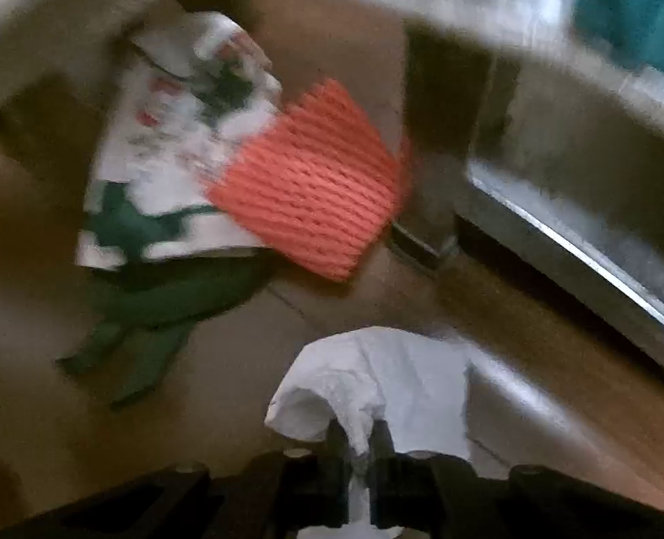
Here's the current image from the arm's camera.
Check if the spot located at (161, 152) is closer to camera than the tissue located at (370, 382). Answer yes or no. No.
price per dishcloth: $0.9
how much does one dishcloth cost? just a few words $0.9 per dishcloth
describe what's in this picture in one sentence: a black gripper is at a crumpled white sheet on a brown floor, with a coral ridged cloth and a white and green patterned cloth lying nearby.
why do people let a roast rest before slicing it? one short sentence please resting helps the meat hold on to its juices when it's cut.
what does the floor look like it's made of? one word wood
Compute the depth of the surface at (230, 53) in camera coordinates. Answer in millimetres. 296
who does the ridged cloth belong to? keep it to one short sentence i can't tell who owns it from the photo.
